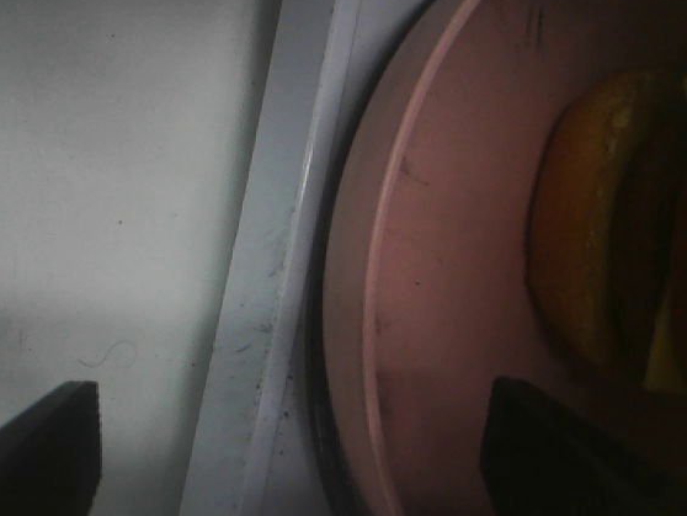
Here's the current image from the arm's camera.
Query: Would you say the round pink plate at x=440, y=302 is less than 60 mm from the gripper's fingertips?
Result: No
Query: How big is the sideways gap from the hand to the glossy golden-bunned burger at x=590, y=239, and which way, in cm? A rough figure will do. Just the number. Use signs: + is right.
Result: 10
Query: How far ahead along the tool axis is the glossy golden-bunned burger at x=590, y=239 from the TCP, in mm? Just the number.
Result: 83
